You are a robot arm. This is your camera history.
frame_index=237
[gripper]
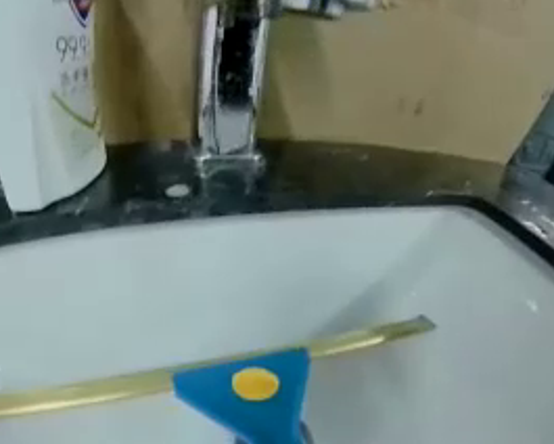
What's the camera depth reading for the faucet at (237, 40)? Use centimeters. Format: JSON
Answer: {"value_cm": 18.3}
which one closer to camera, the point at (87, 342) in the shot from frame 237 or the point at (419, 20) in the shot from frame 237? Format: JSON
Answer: {"value": "point at (87, 342) in the shot from frame 237"}
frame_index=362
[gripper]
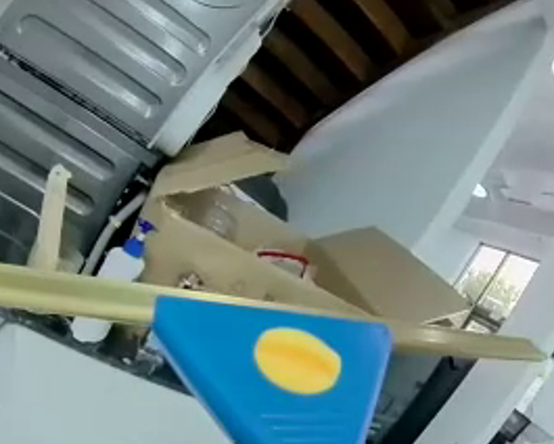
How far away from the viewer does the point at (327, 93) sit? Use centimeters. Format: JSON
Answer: {"value_cm": 201.7}
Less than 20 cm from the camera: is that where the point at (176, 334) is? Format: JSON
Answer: {"value": true}
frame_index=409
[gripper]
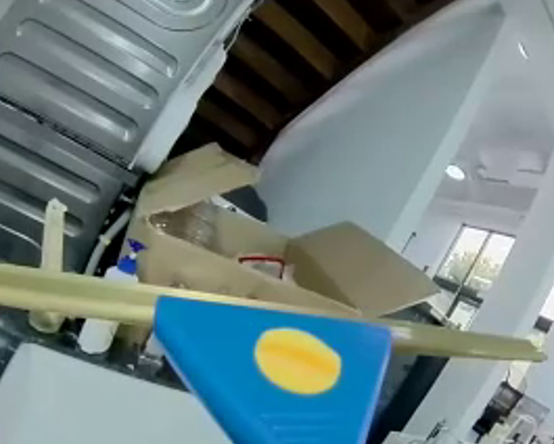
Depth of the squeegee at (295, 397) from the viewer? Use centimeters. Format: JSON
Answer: {"value_cm": 9.3}
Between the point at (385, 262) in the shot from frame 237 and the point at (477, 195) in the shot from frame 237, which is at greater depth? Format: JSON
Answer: {"value": "point at (477, 195) in the shot from frame 237"}
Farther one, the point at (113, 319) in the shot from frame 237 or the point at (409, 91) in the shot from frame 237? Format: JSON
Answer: {"value": "point at (409, 91) in the shot from frame 237"}
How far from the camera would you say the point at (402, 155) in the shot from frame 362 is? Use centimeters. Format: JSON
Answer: {"value_cm": 137.1}
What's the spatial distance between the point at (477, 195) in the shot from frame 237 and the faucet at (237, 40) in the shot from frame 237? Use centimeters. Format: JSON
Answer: {"value_cm": 24.0}
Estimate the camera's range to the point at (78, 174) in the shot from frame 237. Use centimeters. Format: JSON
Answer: {"value_cm": 16.5}
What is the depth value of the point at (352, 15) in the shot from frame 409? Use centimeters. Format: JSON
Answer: {"value_cm": 164.9}
